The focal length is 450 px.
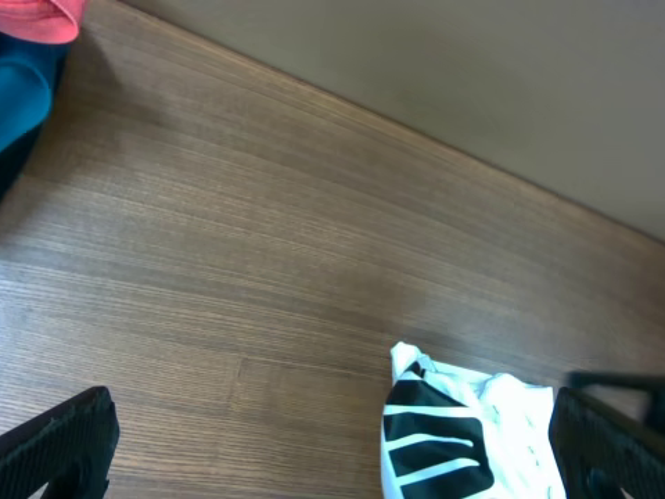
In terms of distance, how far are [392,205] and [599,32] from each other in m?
0.23

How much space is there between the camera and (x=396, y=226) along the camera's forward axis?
0.47m

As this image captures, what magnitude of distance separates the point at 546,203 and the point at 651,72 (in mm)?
224

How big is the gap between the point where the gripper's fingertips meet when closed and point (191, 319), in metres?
0.31

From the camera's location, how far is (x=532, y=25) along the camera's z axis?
1.130 feet

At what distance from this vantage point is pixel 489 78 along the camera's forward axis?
16.12 inches

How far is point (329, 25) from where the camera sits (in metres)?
0.39

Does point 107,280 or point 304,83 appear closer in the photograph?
point 107,280

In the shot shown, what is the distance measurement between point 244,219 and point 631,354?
52.2 cm

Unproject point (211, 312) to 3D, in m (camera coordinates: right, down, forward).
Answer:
(-0.103, 0.054, 0.385)

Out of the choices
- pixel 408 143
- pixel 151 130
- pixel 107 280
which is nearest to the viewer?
pixel 107 280

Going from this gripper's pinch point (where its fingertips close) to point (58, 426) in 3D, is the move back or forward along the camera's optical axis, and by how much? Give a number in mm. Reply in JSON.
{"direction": "back", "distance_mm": 19}

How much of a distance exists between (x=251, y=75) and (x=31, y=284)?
0.27 m

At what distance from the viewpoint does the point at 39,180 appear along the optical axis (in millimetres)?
355

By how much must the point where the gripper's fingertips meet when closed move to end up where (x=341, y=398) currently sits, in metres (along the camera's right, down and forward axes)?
(0.008, 0.103, 0.317)

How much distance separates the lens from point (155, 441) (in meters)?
0.35

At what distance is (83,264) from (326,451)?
10.11 inches

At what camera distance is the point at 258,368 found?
0.39m

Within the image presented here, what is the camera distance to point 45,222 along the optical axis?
0.35m

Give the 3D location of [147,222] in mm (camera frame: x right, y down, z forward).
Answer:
(-156, -23, 380)

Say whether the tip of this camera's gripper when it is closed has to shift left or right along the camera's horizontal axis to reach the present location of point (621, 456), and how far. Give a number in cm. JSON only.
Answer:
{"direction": "right", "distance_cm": 4.7}

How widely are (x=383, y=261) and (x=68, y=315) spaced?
0.28 m

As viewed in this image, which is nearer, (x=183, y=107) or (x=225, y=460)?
(x=225, y=460)

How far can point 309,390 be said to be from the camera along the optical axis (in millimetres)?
403

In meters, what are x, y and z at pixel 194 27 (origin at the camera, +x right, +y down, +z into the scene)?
(-0.130, -0.210, 0.423)

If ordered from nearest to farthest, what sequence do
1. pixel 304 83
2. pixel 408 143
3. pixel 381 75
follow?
pixel 381 75 → pixel 304 83 → pixel 408 143

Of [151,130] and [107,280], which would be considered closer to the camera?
[107,280]
